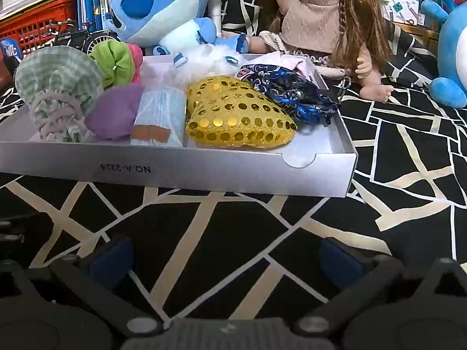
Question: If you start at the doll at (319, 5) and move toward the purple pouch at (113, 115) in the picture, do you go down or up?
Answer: Down

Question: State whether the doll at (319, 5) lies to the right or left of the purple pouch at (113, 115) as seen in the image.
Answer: Right

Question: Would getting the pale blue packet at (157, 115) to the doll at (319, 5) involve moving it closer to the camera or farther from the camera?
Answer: Farther

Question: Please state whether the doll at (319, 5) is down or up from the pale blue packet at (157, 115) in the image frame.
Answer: Up

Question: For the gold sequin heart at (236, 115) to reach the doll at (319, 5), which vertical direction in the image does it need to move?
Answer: Up

